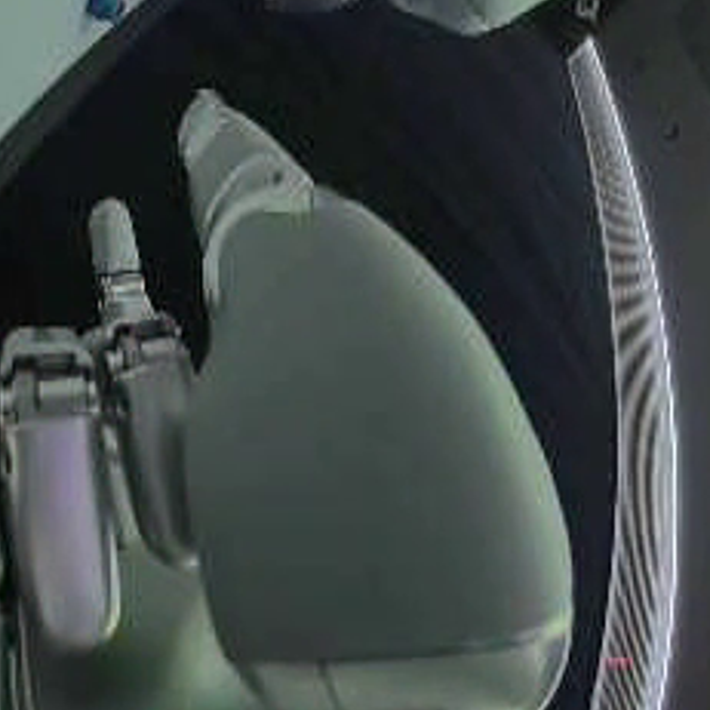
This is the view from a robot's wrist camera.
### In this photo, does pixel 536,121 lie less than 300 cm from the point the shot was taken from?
Yes.

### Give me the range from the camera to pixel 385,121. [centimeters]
Roughly 101.2 cm.

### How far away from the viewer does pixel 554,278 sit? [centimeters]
Roughly 135.2 cm.

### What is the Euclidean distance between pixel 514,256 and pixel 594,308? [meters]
Roughly 0.526 m.

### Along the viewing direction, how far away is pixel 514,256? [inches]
Roughly 48.5 in.

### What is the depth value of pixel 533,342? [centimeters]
Roughly 120.4 cm.

